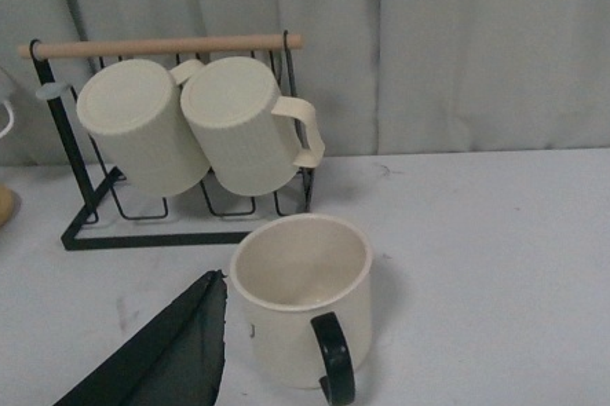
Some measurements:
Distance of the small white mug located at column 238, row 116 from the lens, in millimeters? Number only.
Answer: 405
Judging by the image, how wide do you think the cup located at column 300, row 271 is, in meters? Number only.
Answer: 0.081
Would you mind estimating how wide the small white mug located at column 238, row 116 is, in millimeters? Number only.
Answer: 83
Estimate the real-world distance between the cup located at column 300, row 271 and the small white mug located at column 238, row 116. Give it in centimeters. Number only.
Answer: 12.8
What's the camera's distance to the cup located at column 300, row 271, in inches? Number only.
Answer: 16.7
